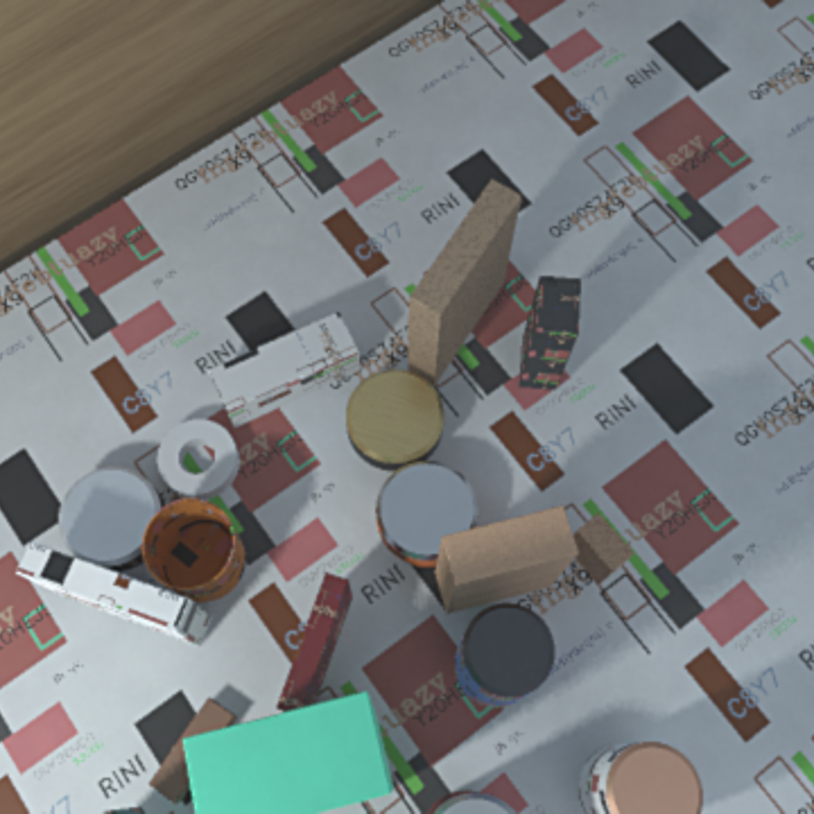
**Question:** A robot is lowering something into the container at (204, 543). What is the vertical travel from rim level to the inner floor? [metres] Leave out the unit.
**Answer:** 0.071

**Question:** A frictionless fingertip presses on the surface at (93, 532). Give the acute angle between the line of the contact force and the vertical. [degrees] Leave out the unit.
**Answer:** 0

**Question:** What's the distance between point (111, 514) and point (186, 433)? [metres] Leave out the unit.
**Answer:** 0.094

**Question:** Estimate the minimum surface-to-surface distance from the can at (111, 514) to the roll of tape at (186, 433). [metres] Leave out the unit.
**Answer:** 0.010

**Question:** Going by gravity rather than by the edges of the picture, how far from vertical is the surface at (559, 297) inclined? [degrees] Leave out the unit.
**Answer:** 90

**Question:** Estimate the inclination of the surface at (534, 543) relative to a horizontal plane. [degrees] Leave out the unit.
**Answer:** 0

